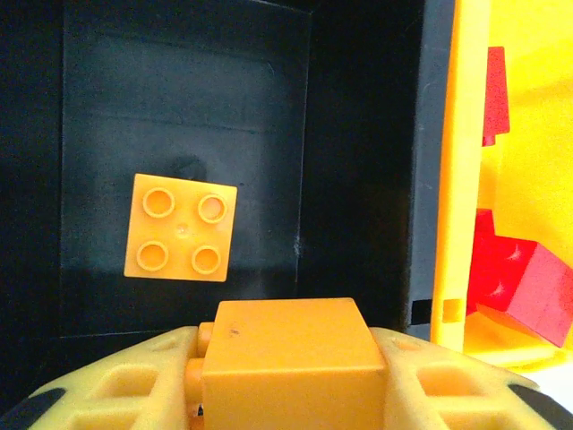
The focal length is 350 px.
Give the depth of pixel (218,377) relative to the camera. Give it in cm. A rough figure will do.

Depth: 7 cm.

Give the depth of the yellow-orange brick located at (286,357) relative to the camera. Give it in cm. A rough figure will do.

Depth: 7 cm.

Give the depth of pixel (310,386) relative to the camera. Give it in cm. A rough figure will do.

Depth: 7 cm.

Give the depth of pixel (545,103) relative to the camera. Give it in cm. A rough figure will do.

Depth: 18 cm.

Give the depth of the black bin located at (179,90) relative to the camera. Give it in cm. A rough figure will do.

Depth: 14 cm.

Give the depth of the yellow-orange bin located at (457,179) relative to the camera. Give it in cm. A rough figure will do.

Depth: 9 cm.

